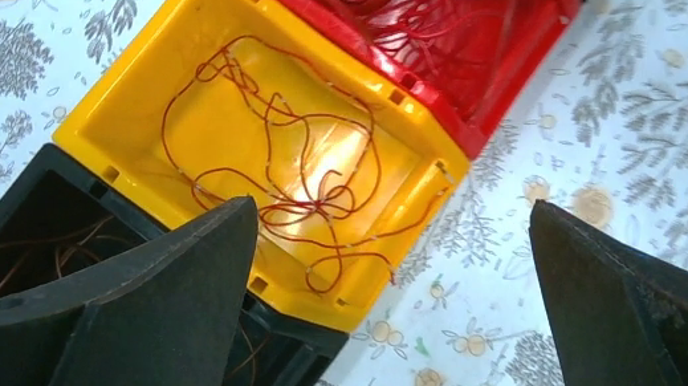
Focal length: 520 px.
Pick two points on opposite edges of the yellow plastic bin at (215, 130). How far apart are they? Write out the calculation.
True size ≈ 17.7 cm
Opposite edges: (130, 44), (407, 252)
Size in pixels = √((407 - 130)² + (252 - 44)²) = 346 px
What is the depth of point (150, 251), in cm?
9.9
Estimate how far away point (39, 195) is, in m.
0.248
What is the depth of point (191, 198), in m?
0.279
